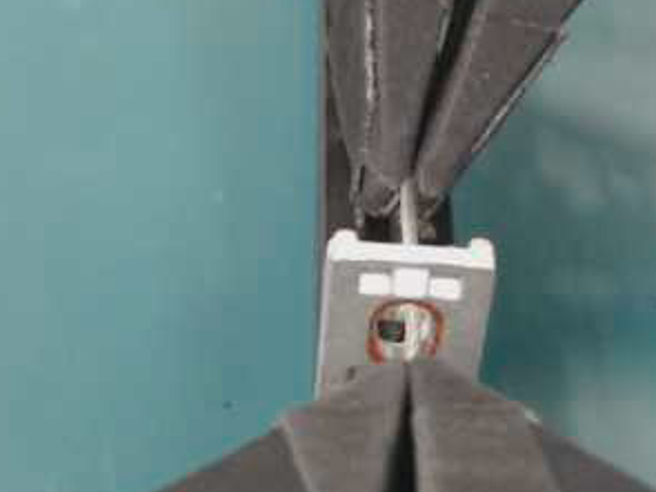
**Now find how far the point at <450, 96> is from the silvery-white metal fitting at <410, 310>. Give it in cm.**
2.7

**Camera-wise, the point at <550, 277> or the silvery-white metal fitting at <410, 310>, which is closer?**
silvery-white metal fitting at <410, 310>

**If I'm looking through this camera, how far away is the point at <450, 96>? Give it in cm.**
18.2

**which is deeper the point at <207, 386> or the point at <610, 56>**
point at <610, 56>

**I need the actual distance from the point at <610, 56> to the point at <158, 348>, not the on-screen one. Give it in cm.**
12.7

**Judging from the image, how far is the point at <550, 277> from the point at <207, 386>? Give it in cm.**
6.7

**What's the distance between the point at <203, 328> and the point at <152, 170>? Give it in cm.**
4.1

**Checking: how far is the point at <152, 170> from my camera right now? Give it in cm.**
27.4

